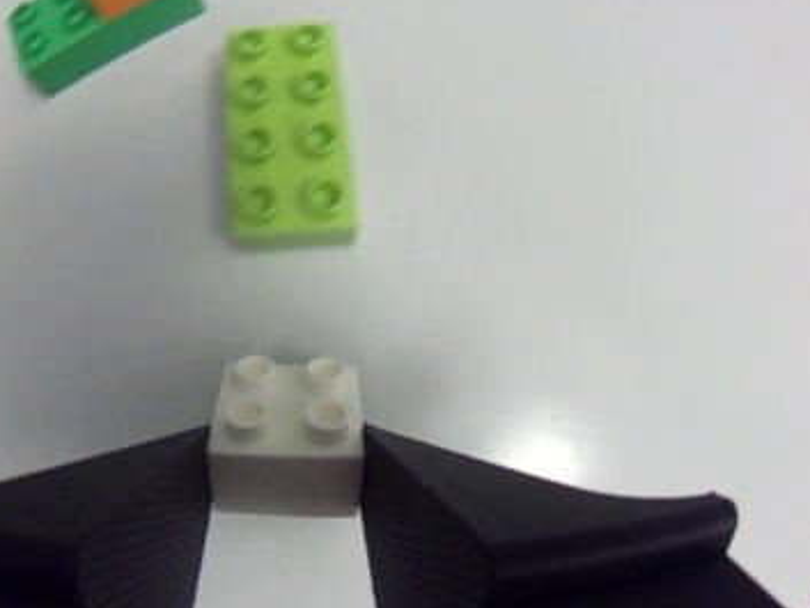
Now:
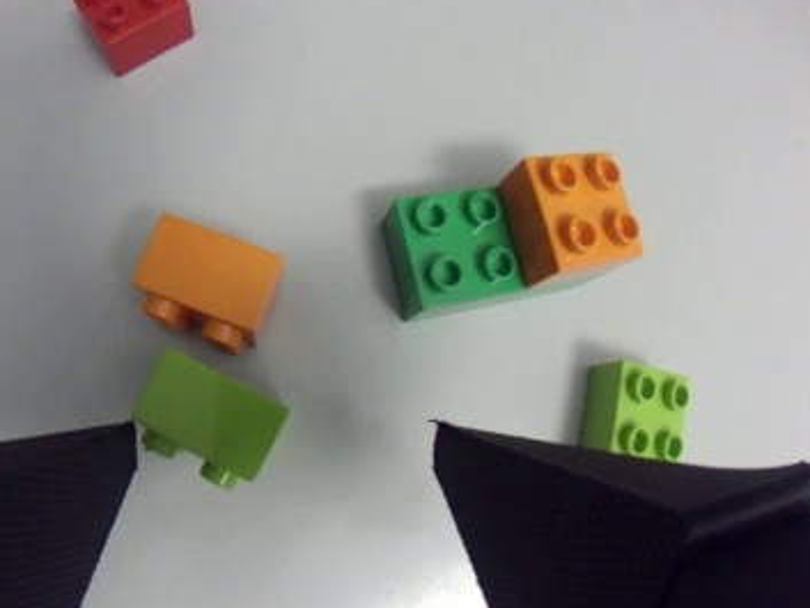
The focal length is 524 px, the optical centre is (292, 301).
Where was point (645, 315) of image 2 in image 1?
[308, 1]
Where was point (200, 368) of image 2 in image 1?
out of view
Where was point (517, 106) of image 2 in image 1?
out of view
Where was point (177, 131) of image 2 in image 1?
out of view
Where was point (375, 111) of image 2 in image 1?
out of view
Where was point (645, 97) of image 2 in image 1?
out of view
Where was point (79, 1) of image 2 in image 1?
out of view
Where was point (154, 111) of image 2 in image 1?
out of view
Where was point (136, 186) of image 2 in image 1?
out of view
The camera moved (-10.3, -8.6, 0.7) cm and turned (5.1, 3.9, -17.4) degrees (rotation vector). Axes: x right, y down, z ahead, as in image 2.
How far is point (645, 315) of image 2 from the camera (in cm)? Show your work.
In image 1: (308, 1)
Lens distortion: too large to triangulate
Estimated depth: about 15.5 cm
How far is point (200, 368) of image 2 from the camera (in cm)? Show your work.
In image 1: out of view, so can't triangulate
Estimated depth: about 11.4 cm
